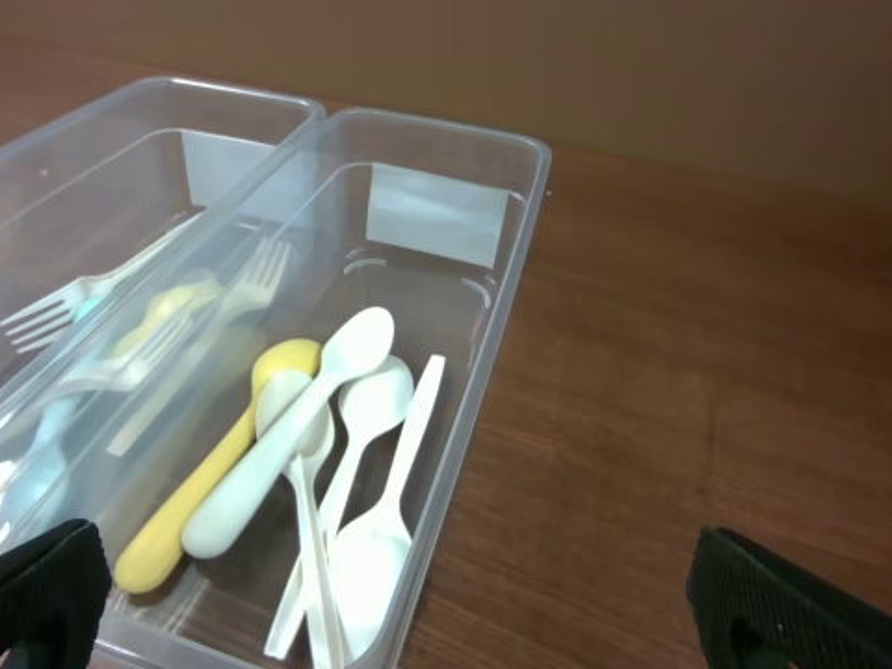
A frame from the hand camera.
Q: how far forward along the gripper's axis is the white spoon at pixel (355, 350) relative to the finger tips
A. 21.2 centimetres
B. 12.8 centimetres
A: A
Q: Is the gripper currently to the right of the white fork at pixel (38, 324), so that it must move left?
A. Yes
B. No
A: A
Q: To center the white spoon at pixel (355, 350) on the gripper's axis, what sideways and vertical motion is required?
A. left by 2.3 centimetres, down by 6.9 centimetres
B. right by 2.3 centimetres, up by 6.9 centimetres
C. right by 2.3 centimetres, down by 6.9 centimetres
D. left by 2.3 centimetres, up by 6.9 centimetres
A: A
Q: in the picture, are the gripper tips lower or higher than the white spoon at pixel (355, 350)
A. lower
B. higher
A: A
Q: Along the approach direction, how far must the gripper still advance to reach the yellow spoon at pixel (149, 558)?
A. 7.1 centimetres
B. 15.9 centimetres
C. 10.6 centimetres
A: C
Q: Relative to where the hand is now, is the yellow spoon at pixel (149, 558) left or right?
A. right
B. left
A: B
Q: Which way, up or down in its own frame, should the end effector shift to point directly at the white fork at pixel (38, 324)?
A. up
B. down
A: B
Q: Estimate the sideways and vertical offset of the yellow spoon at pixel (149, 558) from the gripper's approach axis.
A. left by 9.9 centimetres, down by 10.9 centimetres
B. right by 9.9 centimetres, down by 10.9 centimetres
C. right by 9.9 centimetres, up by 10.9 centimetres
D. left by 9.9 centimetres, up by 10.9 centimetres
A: A
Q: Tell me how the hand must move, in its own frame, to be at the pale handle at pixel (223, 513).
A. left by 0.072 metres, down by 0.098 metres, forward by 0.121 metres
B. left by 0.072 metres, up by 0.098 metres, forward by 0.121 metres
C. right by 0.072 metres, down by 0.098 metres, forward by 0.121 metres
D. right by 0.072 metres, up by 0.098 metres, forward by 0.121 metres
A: A
